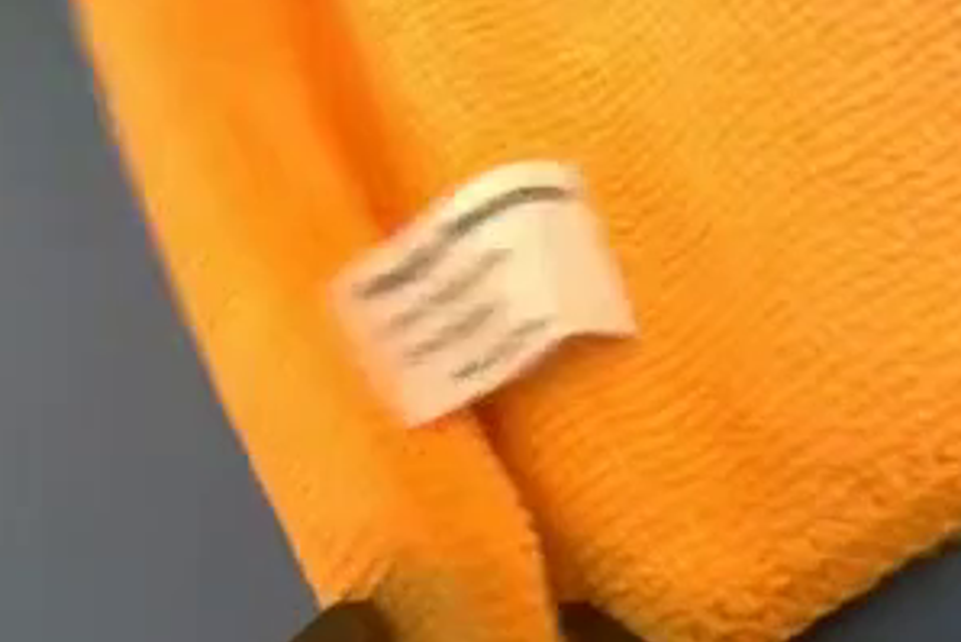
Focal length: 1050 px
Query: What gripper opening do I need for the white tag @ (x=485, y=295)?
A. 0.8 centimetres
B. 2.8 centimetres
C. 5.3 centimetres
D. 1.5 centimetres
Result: B. 2.8 centimetres
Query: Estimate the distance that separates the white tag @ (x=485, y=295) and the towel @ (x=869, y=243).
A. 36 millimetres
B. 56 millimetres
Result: A. 36 millimetres
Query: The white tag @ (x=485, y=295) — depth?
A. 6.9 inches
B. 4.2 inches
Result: B. 4.2 inches
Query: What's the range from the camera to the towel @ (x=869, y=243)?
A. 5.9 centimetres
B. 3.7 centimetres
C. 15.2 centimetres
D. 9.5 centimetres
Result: D. 9.5 centimetres
